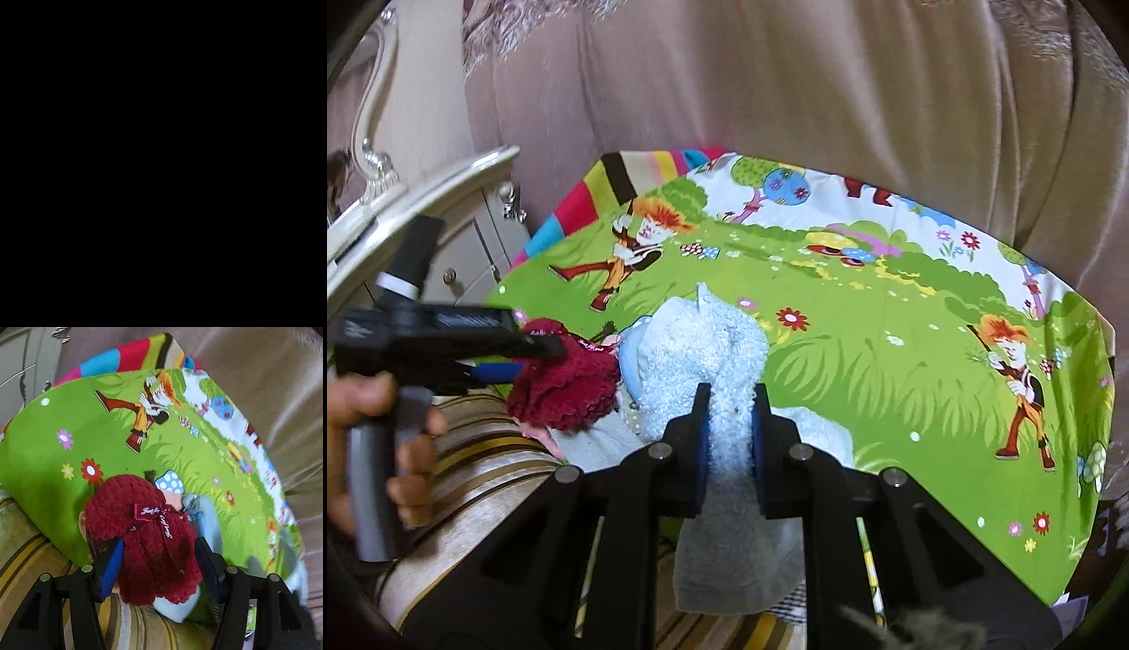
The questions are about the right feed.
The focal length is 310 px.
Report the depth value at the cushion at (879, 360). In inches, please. 12.0 in.
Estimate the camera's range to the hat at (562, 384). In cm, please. 19.7 cm.
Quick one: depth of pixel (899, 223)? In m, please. 0.510 m.
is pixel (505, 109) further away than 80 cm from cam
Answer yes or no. No.
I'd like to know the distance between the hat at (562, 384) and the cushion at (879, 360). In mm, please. 301 mm.
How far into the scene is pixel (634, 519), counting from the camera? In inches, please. 2.0 in.
